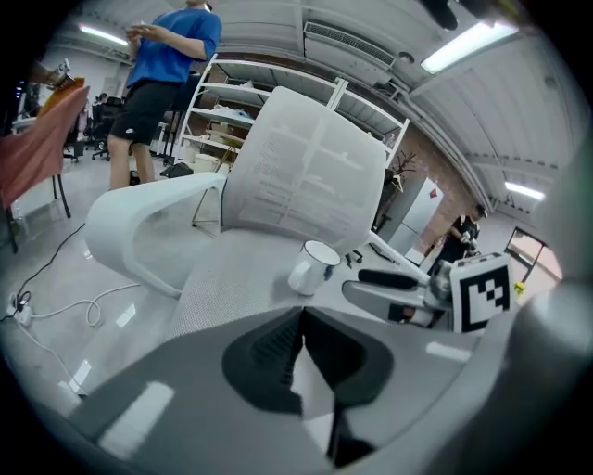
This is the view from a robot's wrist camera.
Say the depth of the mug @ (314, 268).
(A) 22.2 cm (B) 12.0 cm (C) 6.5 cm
A
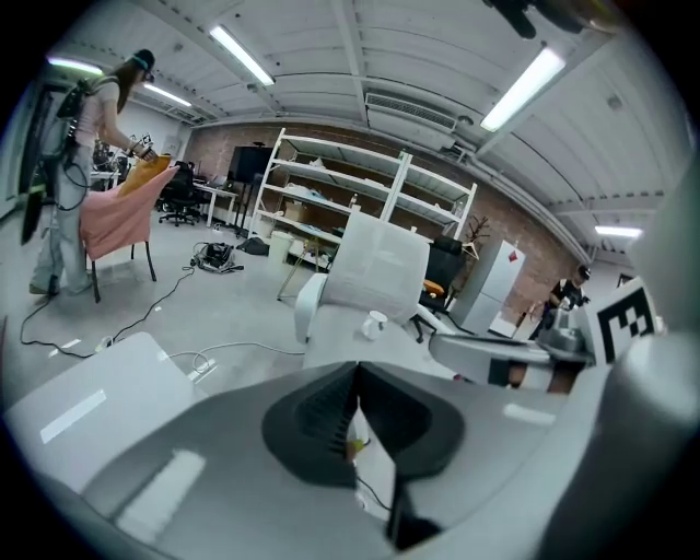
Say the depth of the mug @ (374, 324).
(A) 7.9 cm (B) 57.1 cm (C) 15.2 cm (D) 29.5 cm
B
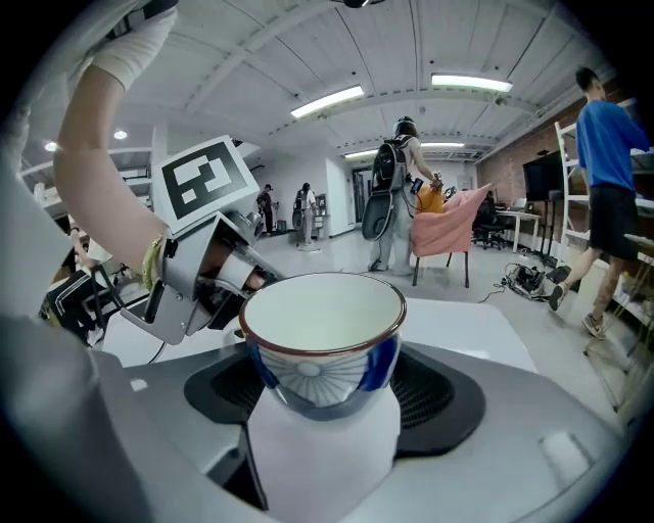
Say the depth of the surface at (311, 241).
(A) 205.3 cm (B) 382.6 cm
B
